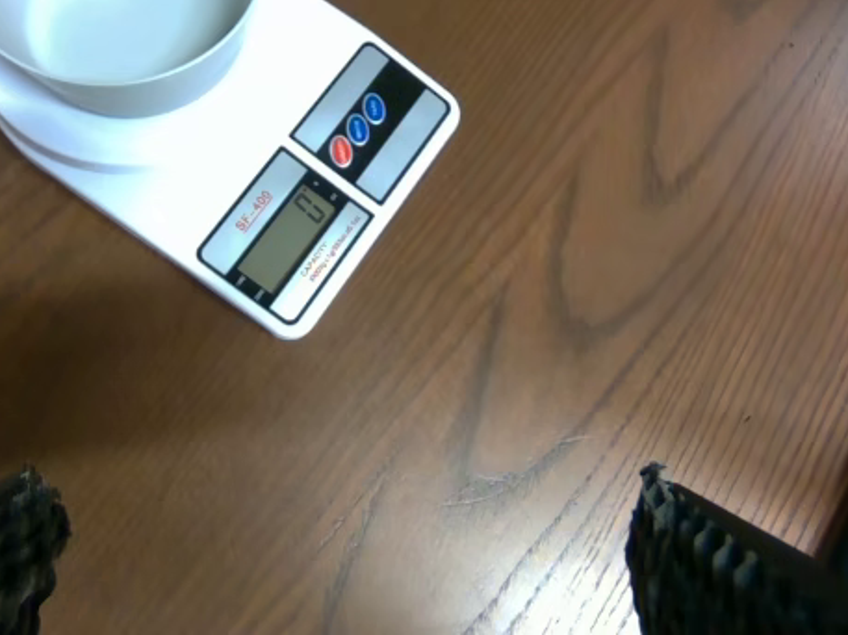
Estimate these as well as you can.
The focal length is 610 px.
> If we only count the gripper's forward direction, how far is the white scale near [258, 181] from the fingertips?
~20.6 centimetres
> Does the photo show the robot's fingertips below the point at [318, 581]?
no
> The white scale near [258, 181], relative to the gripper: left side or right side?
left
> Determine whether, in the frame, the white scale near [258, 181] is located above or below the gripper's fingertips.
above
